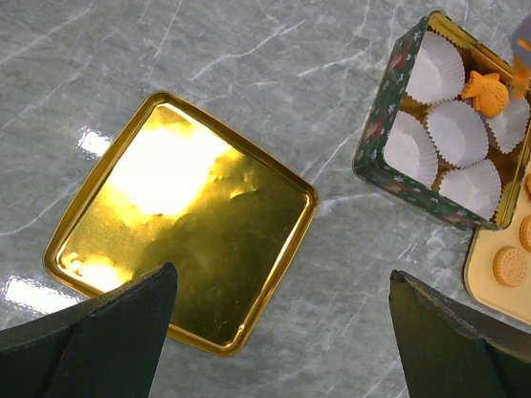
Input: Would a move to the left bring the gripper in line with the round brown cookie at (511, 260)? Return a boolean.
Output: False
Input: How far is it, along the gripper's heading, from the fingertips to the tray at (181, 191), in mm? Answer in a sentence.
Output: In the gripper's forward direction, the gap from the tips to the tray at (181, 191) measures 151 millimeters.
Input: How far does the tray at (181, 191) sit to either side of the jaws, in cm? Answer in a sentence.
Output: Seen from the wrist camera, the tray at (181, 191) is offset from the fingertips by 9.6 centimeters left.
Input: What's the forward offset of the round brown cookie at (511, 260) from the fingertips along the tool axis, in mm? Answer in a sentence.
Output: In the gripper's forward direction, the gap from the tips to the round brown cookie at (511, 260) measures 176 millimeters.
